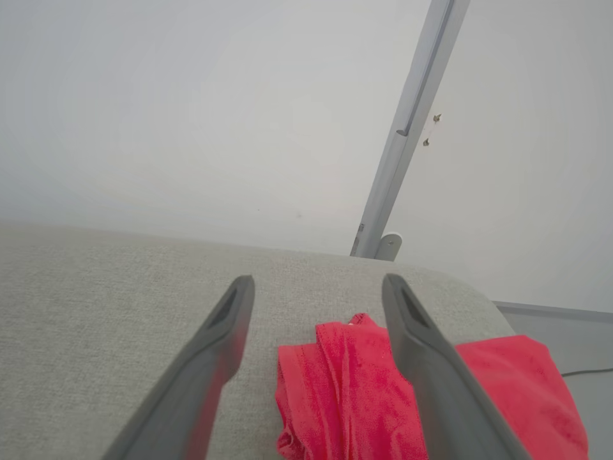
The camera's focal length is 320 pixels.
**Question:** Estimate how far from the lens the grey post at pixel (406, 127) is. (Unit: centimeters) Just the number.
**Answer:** 50.0

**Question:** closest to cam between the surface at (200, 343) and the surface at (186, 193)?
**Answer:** surface at (200, 343)

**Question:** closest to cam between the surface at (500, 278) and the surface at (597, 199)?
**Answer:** surface at (597, 199)

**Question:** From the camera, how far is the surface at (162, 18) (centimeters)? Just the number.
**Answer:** 34.4

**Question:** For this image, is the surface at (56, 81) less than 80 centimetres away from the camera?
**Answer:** yes

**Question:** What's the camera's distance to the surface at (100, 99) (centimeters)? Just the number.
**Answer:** 38.9

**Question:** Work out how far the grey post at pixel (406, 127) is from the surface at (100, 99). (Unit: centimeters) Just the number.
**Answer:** 43.1

